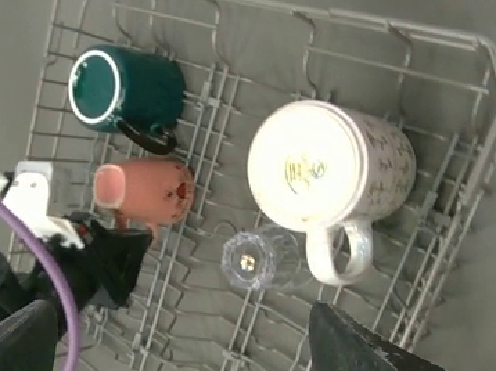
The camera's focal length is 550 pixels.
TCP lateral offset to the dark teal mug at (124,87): 2.4 inches left
